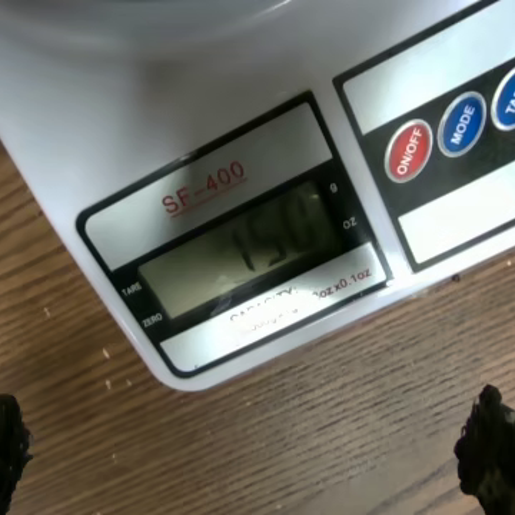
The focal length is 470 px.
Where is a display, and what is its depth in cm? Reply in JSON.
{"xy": [282, 233], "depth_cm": 12.2}
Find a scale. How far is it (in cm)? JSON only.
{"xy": [288, 155], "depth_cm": 11.5}
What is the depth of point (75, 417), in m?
0.15
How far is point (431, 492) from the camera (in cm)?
15.9
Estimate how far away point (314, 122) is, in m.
0.11
